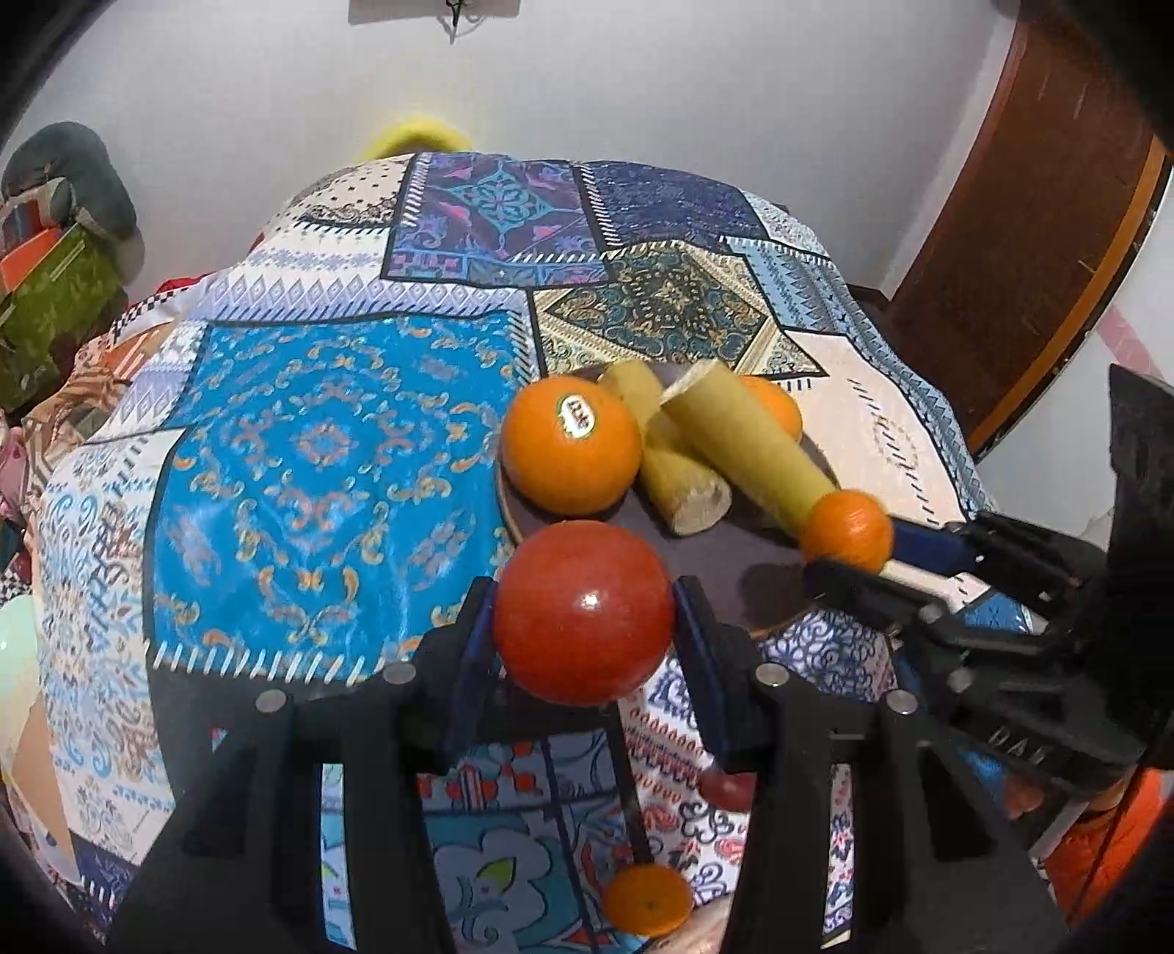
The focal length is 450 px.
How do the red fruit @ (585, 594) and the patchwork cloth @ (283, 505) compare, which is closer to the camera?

red fruit

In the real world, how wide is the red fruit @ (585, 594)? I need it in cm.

4.4

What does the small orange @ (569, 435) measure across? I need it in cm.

6.3

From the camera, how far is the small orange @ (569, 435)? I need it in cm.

18.1

